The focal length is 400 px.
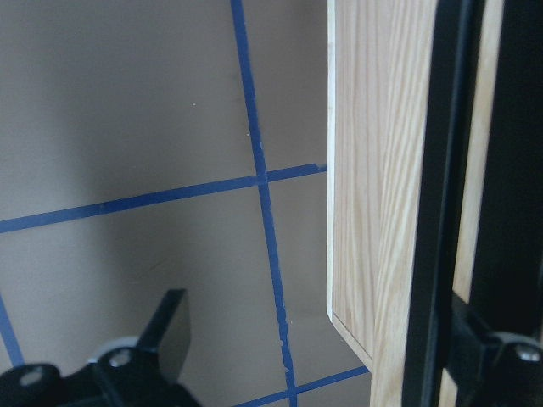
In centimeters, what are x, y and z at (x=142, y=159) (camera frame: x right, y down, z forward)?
(-10.8, -3.4, 31.5)

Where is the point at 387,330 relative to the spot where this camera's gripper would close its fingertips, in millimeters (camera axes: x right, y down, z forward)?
(46, 28, 49)

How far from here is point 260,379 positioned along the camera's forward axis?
39.1cm

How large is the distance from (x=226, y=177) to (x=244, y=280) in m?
0.097

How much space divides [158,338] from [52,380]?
0.088 ft

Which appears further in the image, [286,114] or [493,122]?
[286,114]

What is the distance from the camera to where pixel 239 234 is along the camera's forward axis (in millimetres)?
351

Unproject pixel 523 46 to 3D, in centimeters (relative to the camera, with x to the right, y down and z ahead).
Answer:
(7.0, -4.5, 11.3)

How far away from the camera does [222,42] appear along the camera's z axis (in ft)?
1.019

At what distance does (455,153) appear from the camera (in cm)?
11.8

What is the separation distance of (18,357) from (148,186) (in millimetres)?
179

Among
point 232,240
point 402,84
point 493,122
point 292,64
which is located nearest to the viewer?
point 493,122

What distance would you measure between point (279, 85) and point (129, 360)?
27.2 cm

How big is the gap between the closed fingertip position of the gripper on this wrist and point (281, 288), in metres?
0.219

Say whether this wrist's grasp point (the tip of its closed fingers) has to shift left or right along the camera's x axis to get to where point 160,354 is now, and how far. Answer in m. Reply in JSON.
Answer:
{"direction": "left", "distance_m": 0.044}

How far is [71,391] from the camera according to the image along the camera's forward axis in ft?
0.312

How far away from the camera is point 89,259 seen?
323mm

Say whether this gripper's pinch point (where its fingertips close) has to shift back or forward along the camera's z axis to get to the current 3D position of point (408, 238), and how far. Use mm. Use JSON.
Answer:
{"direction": "forward", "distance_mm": 25}

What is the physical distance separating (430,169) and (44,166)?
28.3 centimetres

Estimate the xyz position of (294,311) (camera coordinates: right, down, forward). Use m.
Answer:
(0.016, 0.106, 0.384)

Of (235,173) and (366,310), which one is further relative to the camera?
(235,173)

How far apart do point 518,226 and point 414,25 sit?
3.79 inches

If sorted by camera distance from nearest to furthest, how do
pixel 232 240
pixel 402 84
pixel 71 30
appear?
pixel 402 84 → pixel 71 30 → pixel 232 240

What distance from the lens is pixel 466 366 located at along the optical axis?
0.373 feet

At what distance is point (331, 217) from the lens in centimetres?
36.2

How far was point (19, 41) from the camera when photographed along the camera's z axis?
0.905 feet

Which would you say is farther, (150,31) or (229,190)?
(229,190)
